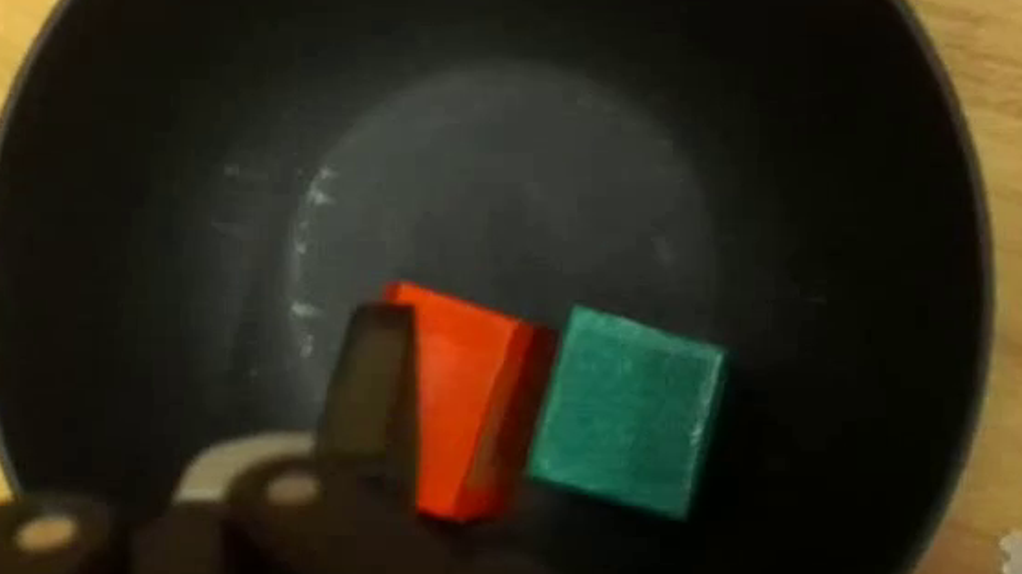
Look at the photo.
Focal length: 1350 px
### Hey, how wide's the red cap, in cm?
Not in the image.

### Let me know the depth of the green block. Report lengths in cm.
Approx. 26.1 centimeters.

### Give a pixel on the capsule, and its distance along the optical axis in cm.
Not in this picture.

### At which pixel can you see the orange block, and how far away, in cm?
(471, 401), 25.2 centimeters

